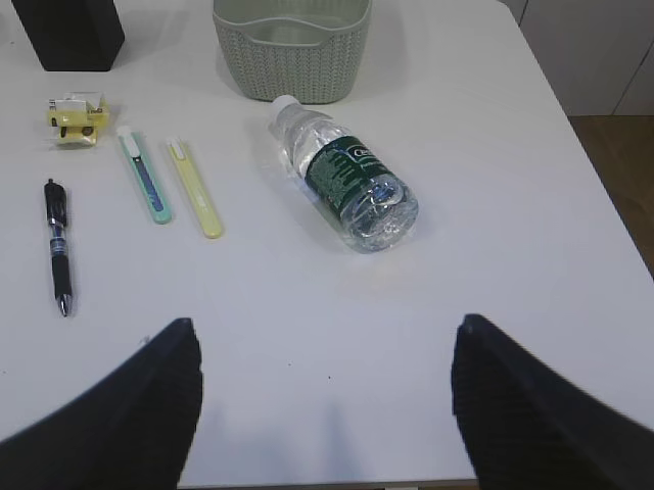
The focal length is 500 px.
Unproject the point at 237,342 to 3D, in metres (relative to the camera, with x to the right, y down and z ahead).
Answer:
(-0.066, 0.084, 0.361)

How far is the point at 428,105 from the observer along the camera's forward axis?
53.9cm

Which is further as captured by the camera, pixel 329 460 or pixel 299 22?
pixel 299 22

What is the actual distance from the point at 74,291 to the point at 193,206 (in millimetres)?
114

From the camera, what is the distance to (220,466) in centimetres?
31.1

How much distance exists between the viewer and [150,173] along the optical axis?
0.458m

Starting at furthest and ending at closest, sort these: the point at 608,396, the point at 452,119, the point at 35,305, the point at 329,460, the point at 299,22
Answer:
the point at 452,119, the point at 299,22, the point at 35,305, the point at 608,396, the point at 329,460

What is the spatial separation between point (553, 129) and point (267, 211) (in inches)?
12.06

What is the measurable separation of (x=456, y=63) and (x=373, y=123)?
0.148 metres

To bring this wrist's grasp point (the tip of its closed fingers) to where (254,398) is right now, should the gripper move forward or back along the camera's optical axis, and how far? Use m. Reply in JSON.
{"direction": "forward", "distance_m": 0.216}

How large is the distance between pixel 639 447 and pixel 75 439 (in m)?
0.077

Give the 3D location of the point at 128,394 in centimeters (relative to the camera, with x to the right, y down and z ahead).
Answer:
(-3.3, 2.8, 8.3)

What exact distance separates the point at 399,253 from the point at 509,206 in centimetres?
11.6

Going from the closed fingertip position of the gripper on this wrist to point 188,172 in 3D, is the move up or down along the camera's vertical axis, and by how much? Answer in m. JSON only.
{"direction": "up", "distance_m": 0.075}

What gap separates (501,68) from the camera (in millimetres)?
583

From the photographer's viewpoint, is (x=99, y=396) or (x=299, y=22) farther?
(x=299, y=22)

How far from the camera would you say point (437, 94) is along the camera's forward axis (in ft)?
1.807

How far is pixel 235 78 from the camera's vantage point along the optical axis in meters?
0.521

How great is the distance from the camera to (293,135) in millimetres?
444

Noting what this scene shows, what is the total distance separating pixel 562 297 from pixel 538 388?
0.340 metres

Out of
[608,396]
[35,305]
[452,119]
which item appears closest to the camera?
[608,396]

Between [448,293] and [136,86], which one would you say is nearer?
[448,293]

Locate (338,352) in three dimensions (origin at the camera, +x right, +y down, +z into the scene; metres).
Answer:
(0.007, 0.091, 0.358)

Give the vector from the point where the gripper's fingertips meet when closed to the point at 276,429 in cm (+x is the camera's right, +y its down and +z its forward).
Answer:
(-3.3, 10.6, 20.4)

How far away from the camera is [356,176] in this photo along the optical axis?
389mm

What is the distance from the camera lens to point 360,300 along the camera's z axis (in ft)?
1.263

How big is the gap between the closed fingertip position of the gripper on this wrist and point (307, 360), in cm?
24.3
